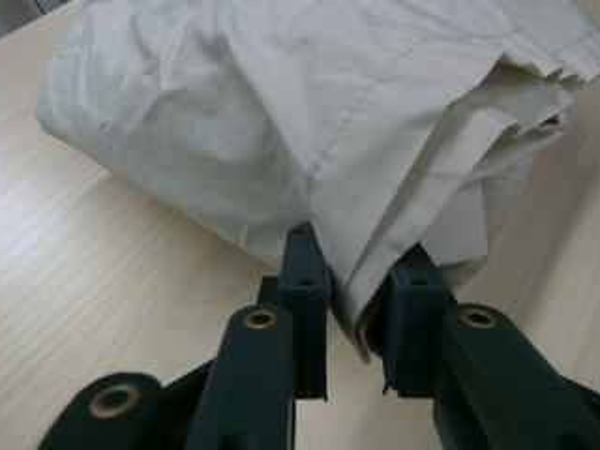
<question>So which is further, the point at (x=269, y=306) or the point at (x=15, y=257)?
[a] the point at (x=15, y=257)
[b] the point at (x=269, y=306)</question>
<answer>[a]</answer>
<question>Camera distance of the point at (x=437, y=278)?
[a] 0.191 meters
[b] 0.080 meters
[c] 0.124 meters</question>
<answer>[b]</answer>
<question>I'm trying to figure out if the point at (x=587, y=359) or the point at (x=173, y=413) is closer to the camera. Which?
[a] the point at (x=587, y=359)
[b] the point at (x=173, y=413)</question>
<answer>[b]</answer>
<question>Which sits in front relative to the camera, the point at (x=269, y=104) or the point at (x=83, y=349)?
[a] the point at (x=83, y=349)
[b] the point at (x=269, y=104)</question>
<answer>[b]</answer>
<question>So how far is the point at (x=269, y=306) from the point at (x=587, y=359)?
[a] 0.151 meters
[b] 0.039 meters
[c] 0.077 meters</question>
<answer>[a]</answer>
